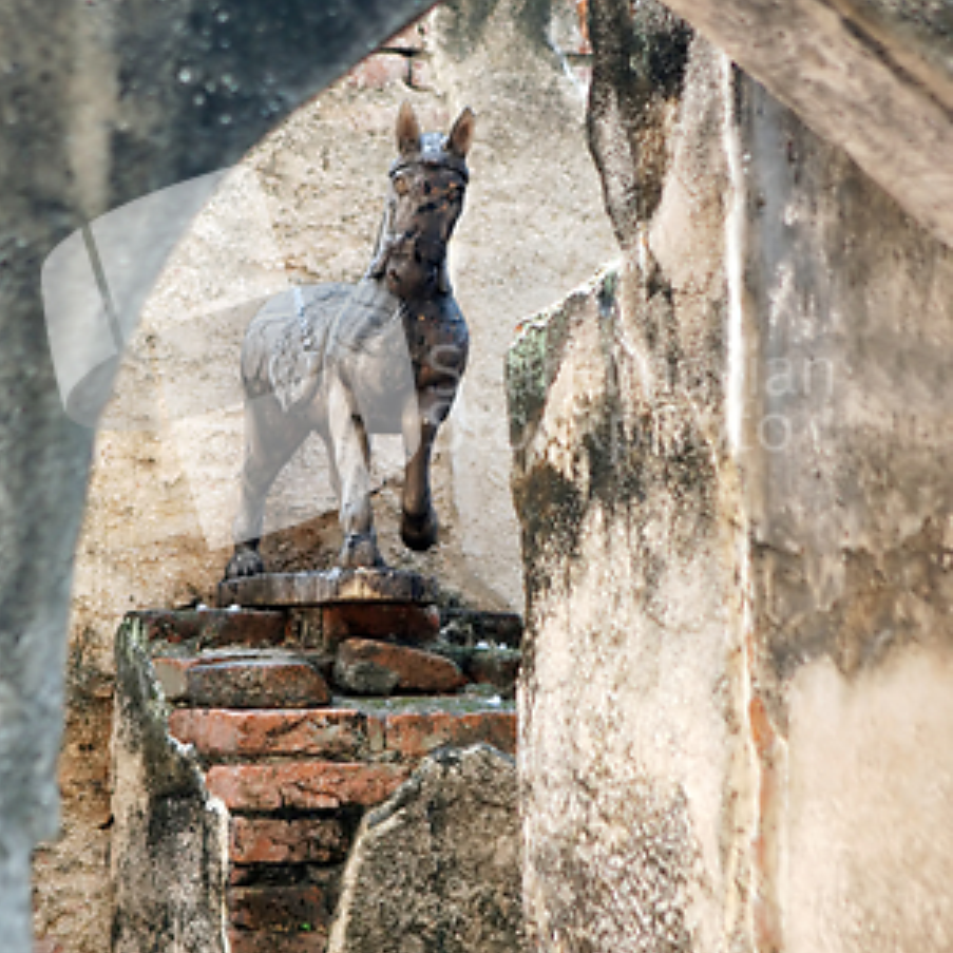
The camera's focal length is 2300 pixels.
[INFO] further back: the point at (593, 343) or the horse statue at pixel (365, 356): The horse statue at pixel (365, 356).
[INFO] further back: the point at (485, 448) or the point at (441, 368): The point at (485, 448).
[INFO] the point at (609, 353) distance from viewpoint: 1.69 m.
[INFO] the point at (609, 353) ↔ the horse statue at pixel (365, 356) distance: 0.98 m.
